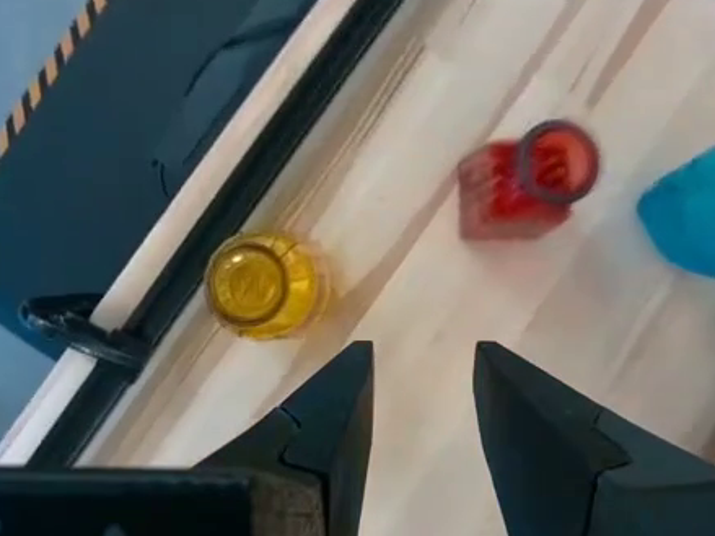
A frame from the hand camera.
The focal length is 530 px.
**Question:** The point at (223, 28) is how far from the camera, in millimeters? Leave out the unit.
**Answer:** 1195

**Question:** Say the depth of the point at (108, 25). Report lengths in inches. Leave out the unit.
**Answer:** 47.6

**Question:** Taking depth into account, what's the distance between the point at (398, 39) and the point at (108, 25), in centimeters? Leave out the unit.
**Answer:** 112.3

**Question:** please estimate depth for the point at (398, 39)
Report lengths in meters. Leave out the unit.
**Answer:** 0.340

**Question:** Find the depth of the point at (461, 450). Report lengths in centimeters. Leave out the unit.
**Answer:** 32.8

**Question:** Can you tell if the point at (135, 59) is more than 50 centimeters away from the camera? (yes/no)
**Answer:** yes

